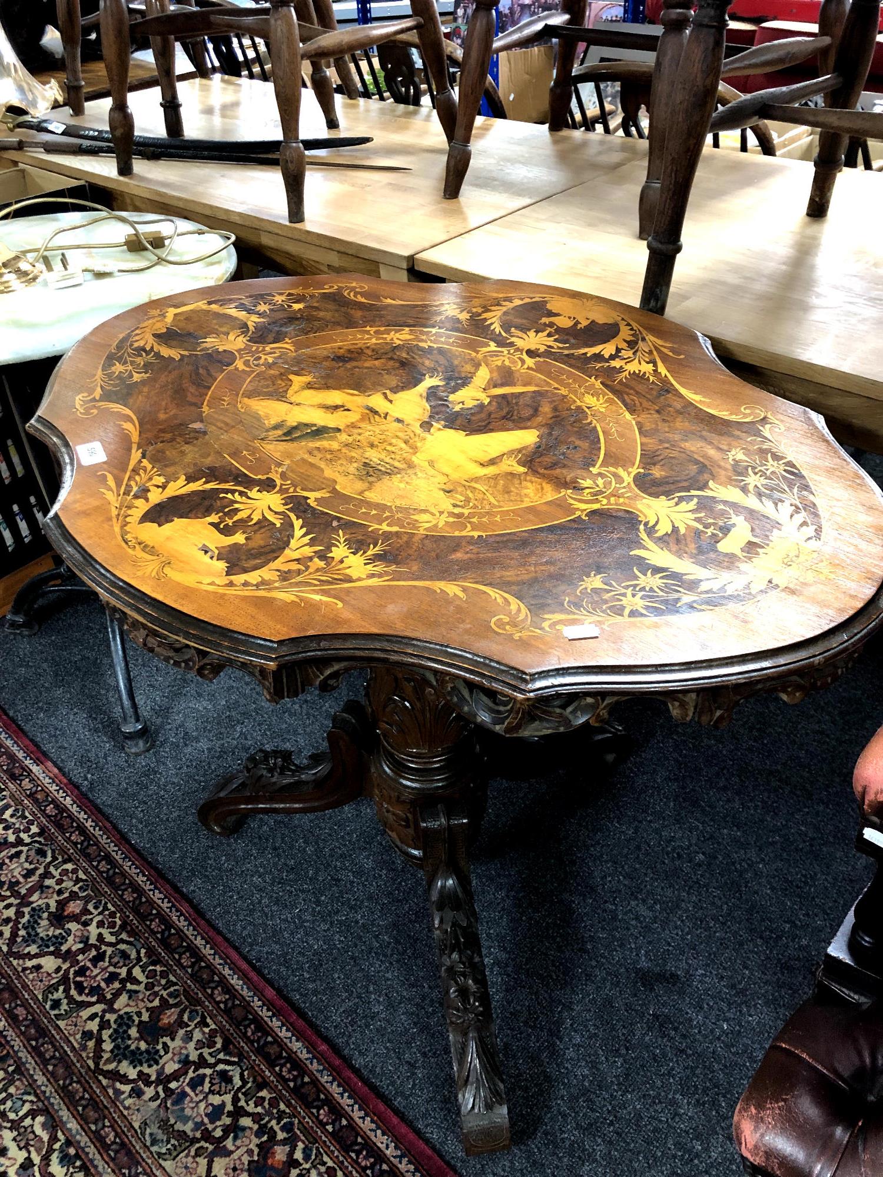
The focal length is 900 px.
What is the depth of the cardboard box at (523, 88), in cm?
451.6
